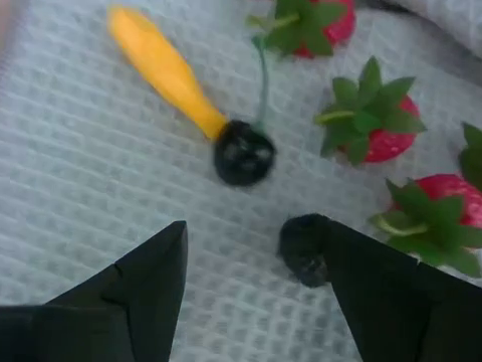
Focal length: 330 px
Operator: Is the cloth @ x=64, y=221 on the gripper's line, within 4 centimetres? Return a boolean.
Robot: false
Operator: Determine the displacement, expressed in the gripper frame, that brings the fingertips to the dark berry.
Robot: right by 1.4 centimetres, down by 0.6 centimetres and forward by 0.1 centimetres
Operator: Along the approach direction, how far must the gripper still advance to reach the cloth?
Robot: 1.2 centimetres
